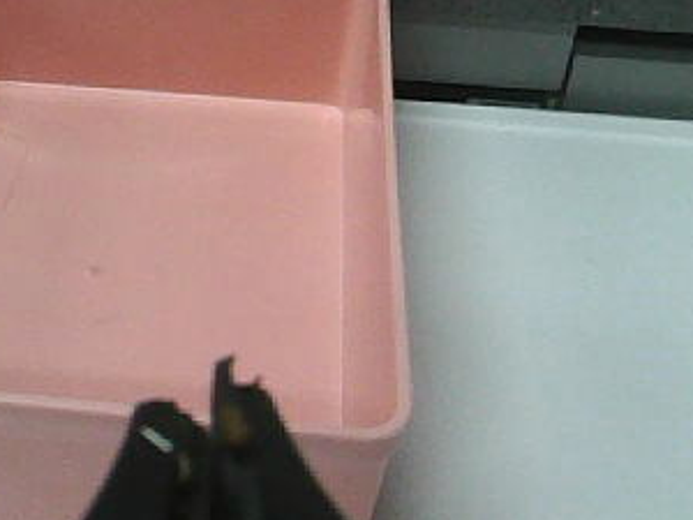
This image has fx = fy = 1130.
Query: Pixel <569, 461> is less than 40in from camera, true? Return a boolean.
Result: True
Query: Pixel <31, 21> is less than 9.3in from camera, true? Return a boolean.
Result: False
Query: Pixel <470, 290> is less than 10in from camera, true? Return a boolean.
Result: False
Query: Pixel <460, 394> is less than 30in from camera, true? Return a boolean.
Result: True
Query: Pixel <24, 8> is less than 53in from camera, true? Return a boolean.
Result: True
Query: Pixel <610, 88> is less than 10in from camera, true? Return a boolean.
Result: False
